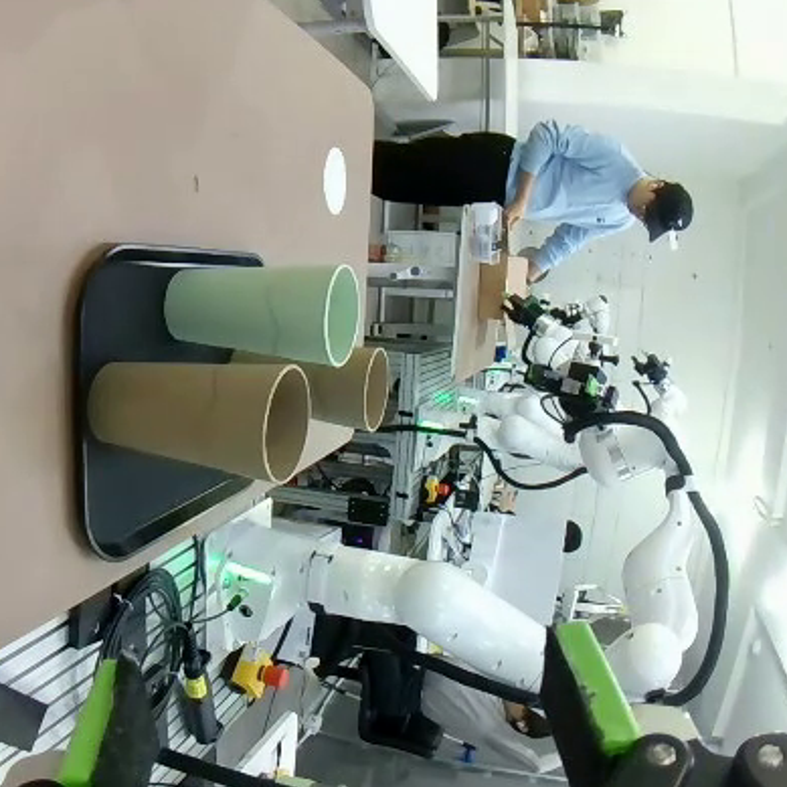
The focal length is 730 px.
Q: how wide is the tan cup at (237, 419), more than 4 cm? Yes or no?
A: Yes
Q: what is distance of the tan cup at (237, 419) to the camera
Roughly is fine.
A: Approx. 50 cm
Q: Sanity check: how long is the tan cup at (237, 419) really? Roughly is fine.
A: Approx. 17 cm
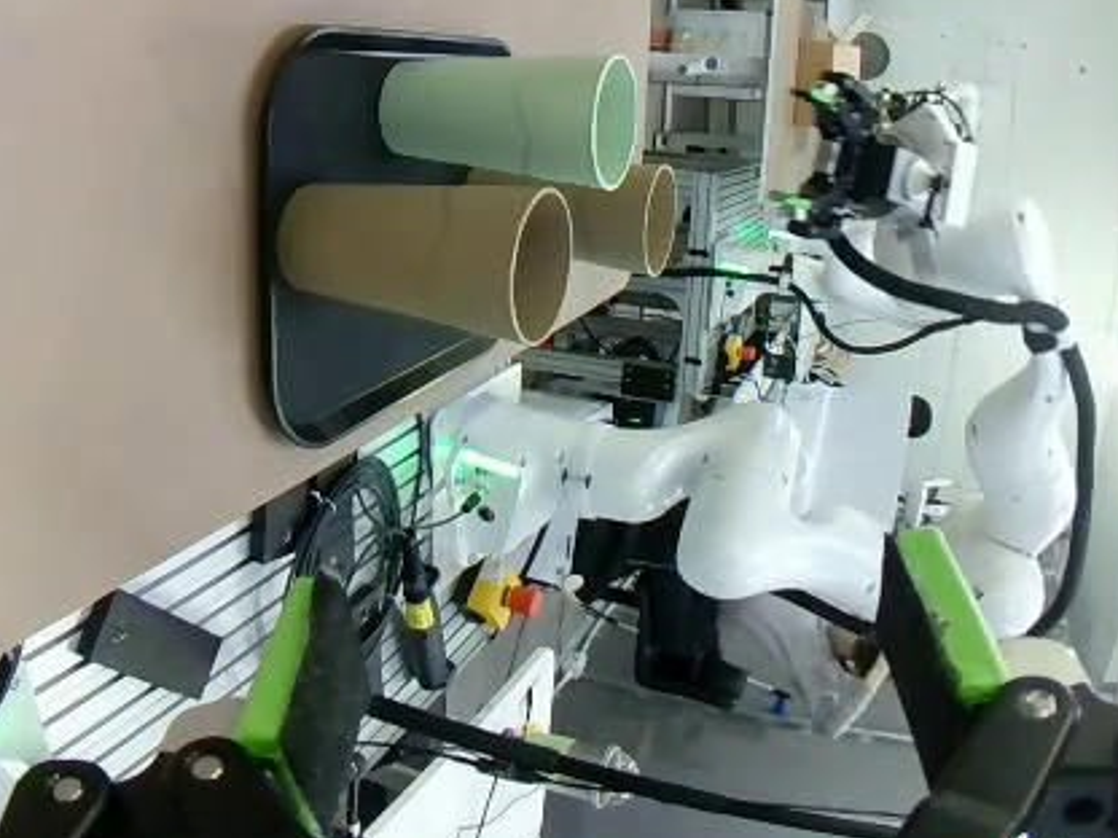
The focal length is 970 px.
Q: what is distance of the green cup at (544, 119) to the camera
Roughly is fine.
A: Approx. 59 cm
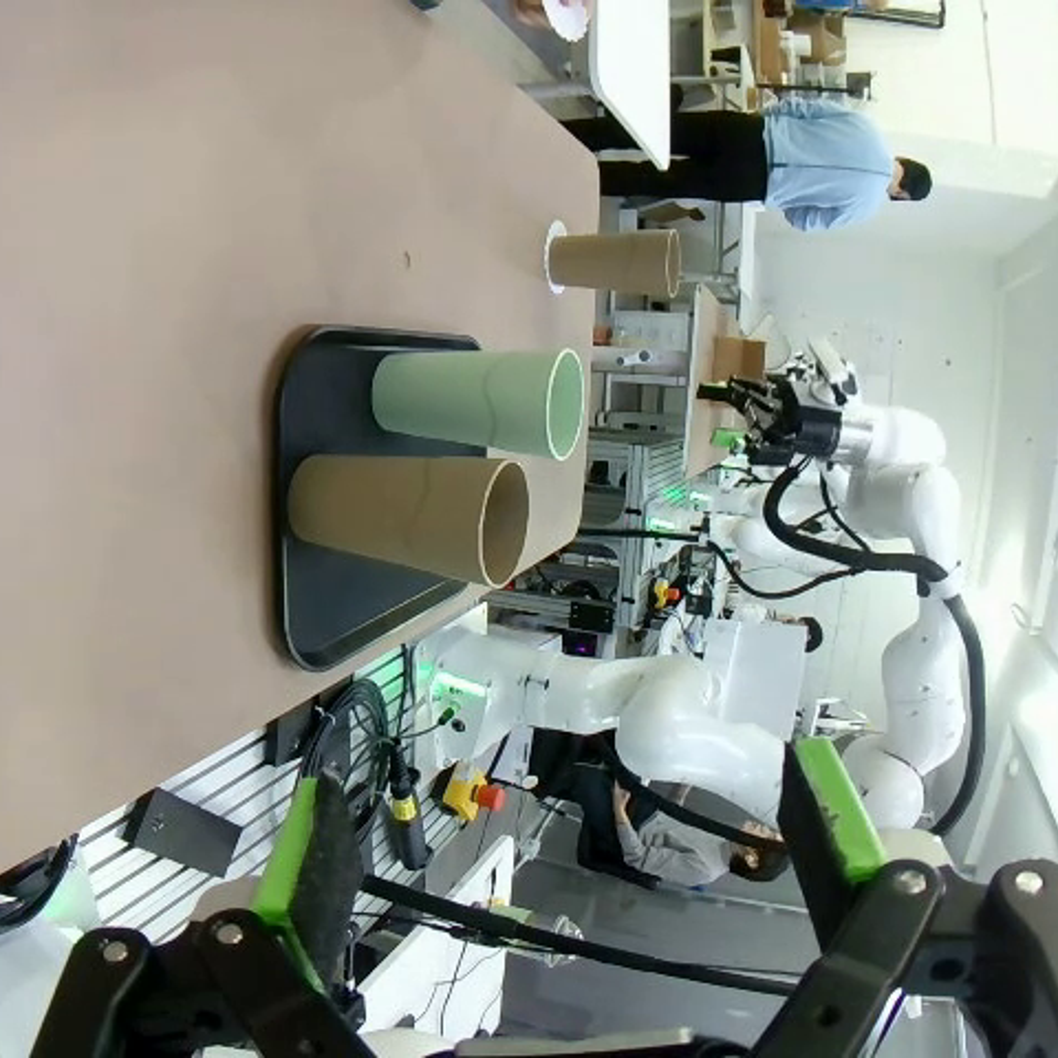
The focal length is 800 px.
Q: what is distance of the green cup at (516, 402) to the camera
Roughly is fine.
A: Approx. 58 cm
